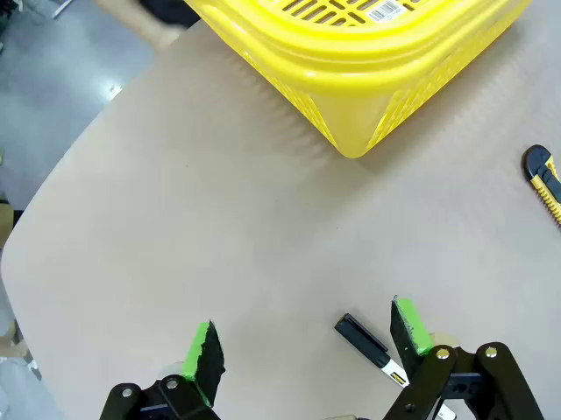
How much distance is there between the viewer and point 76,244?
29.4 centimetres

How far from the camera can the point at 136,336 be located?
0.270 m

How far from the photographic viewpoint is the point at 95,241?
0.289 meters

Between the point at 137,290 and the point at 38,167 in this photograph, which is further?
the point at 38,167

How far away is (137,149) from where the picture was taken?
29.1 cm

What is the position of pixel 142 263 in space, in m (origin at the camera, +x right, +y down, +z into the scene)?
(-0.134, 0.038, 0.276)

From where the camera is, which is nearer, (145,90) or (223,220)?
(223,220)

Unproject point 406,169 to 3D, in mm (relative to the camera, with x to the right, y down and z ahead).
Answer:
(100, -45, 245)

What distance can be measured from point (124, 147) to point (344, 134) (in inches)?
9.10

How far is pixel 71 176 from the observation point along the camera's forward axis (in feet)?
1.003

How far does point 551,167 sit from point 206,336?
30.2 centimetres

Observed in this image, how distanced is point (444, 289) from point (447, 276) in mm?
11

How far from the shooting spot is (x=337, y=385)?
0.235m

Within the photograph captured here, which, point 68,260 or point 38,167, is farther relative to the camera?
point 38,167

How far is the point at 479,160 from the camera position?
0.234m

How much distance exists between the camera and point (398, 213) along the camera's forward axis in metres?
0.242

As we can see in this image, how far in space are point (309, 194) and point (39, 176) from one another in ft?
6.340

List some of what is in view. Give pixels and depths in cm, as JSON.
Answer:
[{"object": "marker", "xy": [368, 344], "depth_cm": 22.5}]
